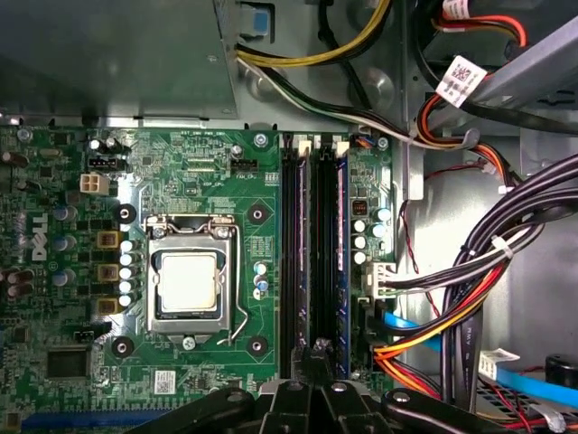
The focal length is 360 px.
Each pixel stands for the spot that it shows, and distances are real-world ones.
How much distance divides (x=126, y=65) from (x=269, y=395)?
0.140m

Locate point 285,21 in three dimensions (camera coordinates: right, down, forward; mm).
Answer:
(-1, -127, 225)

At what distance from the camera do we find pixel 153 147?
206mm

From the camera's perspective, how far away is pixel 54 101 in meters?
0.190

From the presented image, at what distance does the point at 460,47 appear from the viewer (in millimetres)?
206

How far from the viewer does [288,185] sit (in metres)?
0.207

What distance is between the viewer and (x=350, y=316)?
205mm

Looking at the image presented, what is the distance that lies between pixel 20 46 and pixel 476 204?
0.832ft

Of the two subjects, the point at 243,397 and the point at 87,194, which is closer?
the point at 243,397

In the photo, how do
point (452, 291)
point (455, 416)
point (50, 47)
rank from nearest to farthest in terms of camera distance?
point (455, 416) → point (50, 47) → point (452, 291)

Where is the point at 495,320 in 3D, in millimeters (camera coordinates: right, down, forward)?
(138, 65, 235)

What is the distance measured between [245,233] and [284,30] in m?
0.131

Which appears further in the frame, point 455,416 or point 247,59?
point 247,59

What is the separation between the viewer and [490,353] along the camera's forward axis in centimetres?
17.6

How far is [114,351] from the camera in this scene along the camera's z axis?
0.198m

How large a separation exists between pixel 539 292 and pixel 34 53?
1.012 ft

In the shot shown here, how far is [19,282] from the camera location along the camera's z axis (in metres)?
0.194

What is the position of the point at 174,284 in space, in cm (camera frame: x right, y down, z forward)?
(-6.2, 3.4, 19.8)

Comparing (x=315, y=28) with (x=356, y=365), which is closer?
(x=356, y=365)

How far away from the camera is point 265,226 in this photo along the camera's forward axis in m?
0.208

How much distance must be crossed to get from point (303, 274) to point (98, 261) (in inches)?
4.55

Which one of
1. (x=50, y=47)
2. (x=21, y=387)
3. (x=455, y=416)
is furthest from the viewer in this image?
(x=21, y=387)

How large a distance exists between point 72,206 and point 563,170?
246 mm
